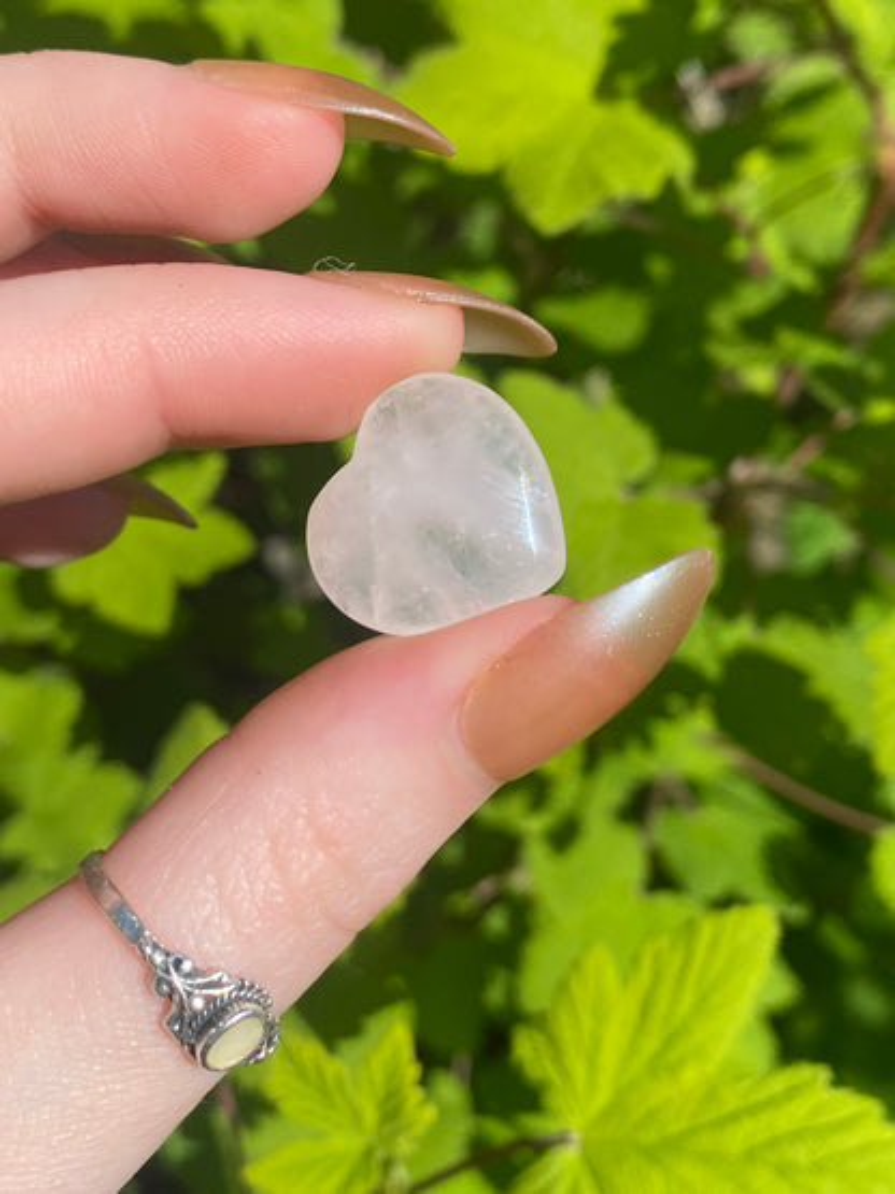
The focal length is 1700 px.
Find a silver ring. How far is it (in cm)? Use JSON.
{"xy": [190, 990], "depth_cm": 12.3}
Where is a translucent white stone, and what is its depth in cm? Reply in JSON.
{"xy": [437, 510], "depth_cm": 13.6}
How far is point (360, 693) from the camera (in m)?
0.126
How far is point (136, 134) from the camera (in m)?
0.145
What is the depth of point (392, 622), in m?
0.135
